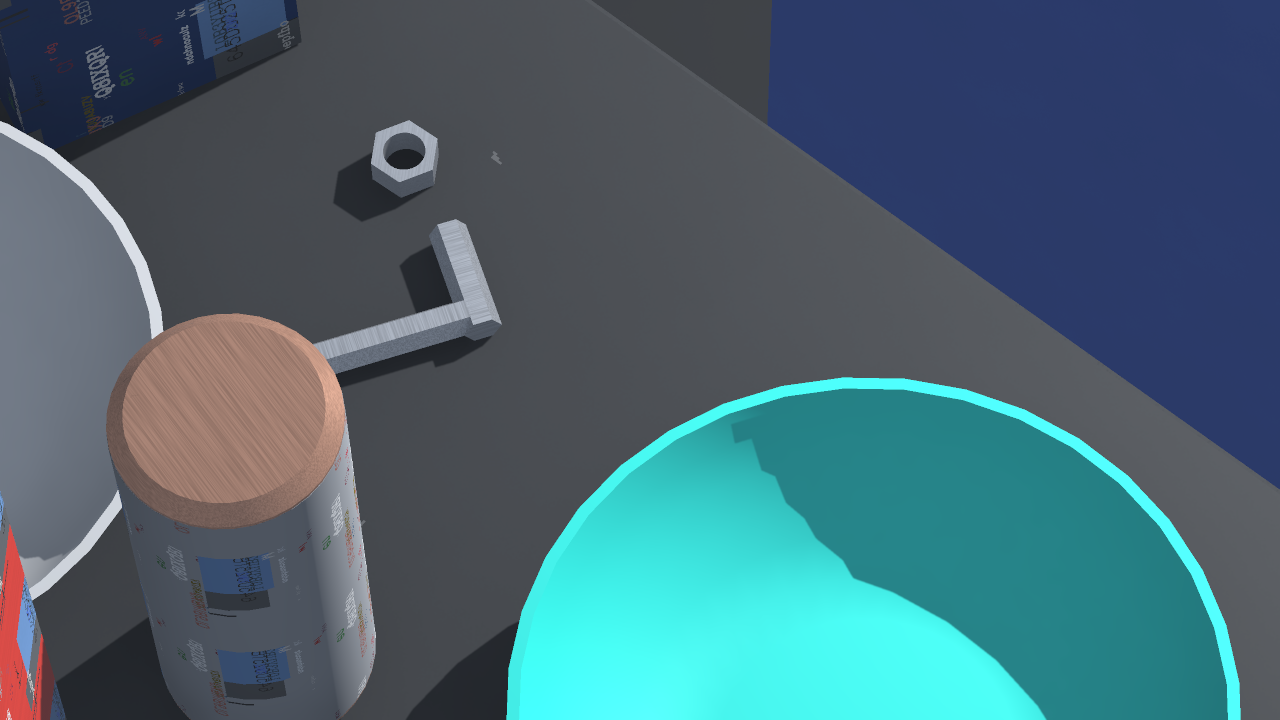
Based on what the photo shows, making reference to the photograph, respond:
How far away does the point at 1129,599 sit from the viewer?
3.779 ft

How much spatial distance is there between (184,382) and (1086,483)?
234 millimetres

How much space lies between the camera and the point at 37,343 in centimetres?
119.9

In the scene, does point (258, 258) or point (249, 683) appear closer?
point (249, 683)

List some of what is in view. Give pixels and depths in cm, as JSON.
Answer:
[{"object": "hex key", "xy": [429, 324], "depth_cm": 120.0}, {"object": "nut", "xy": [400, 141], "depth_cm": 123.0}]

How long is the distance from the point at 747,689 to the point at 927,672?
1.74 inches

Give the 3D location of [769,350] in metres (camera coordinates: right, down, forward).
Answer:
(0.033, -0.002, 1.206)

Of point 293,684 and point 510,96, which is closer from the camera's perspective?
point 293,684

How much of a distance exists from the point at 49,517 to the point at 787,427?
18.3 centimetres

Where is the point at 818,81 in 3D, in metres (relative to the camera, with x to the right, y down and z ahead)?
(0.071, -0.110, 1.879)

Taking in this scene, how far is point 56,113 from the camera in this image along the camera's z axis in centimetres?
121.9

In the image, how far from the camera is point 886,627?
116.7 centimetres

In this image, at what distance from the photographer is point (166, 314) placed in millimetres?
1212

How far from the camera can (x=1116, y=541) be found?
115.3 cm

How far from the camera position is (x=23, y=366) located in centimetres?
120.0

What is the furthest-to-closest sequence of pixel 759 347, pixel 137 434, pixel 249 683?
pixel 759 347 > pixel 249 683 > pixel 137 434

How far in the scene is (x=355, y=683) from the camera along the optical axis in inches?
45.26

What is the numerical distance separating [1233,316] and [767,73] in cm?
51.4
